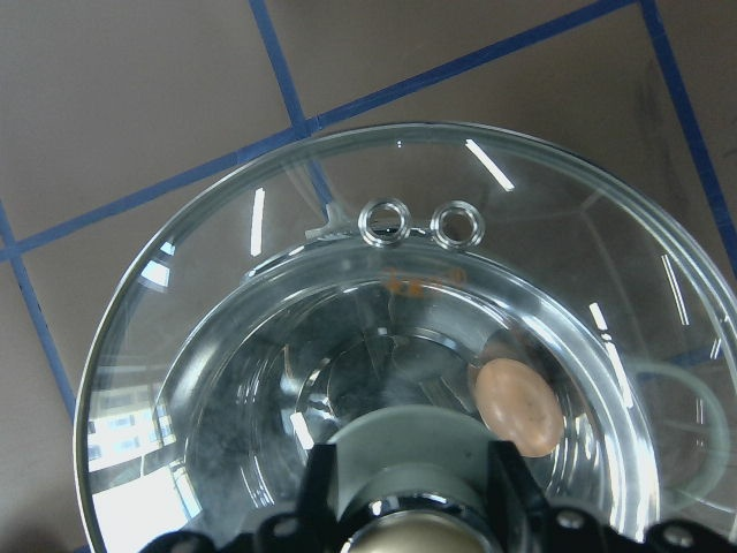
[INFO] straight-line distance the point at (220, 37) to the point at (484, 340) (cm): 29
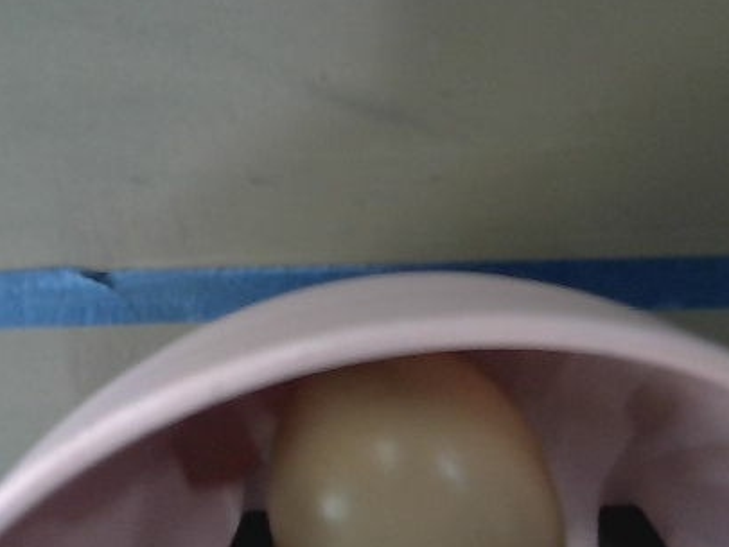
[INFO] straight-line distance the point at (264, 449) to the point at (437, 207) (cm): 5
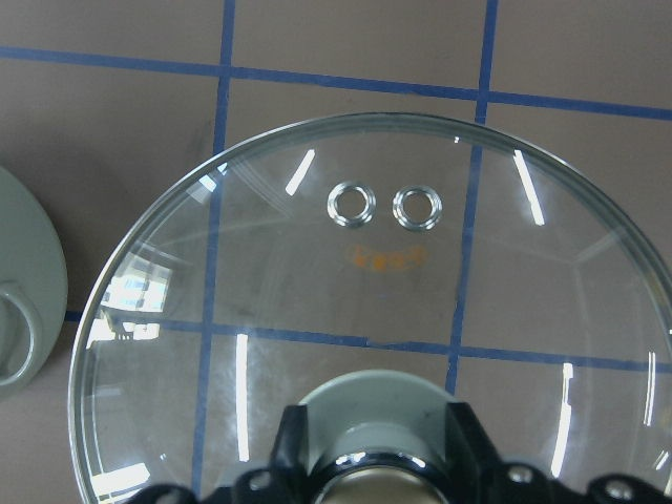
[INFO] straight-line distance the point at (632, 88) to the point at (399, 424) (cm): 43
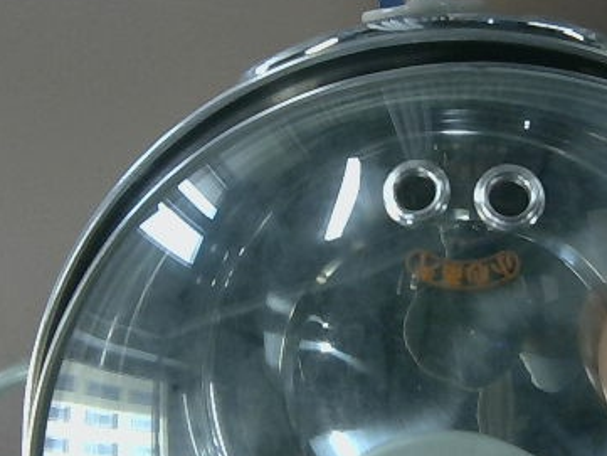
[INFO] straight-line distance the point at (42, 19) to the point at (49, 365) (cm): 19
